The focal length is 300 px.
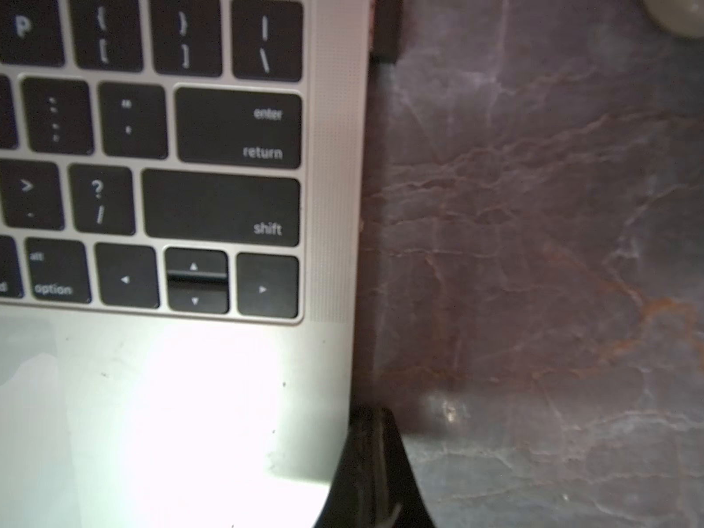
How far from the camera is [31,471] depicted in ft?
0.323

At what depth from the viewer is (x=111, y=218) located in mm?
81

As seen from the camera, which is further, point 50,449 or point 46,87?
point 50,449

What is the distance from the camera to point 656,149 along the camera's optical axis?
0.246 feet

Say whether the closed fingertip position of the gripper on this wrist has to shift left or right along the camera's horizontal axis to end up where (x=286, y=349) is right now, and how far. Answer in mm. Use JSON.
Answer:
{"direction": "left", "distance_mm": 25}

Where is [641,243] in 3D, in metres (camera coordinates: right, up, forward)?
(0.084, 0.005, 0.080)

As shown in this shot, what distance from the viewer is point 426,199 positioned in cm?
8.3

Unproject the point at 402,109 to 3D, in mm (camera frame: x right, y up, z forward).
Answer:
(14, 39, 78)

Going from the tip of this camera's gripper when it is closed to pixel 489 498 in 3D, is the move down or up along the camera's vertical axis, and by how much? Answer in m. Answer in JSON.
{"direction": "down", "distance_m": 0.027}

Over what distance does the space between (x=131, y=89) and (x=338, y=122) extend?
0.164 feet

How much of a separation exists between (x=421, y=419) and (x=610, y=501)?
7.2 centimetres

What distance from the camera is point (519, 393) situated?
0.092 m

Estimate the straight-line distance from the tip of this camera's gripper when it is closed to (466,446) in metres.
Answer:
0.032

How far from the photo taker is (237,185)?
3.02 inches

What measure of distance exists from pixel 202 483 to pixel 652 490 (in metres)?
0.148

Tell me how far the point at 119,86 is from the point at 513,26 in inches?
3.89

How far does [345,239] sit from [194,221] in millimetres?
39

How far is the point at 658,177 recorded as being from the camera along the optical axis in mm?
76

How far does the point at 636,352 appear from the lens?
0.087m

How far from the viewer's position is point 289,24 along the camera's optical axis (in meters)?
0.068

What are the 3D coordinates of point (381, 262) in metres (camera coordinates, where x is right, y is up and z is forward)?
(0.009, 0.000, 0.087)

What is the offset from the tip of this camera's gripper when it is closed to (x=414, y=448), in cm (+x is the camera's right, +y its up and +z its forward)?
(1.4, -0.8, 0.3)

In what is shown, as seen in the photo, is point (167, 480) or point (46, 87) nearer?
point (46, 87)

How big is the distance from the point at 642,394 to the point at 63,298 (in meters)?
0.174
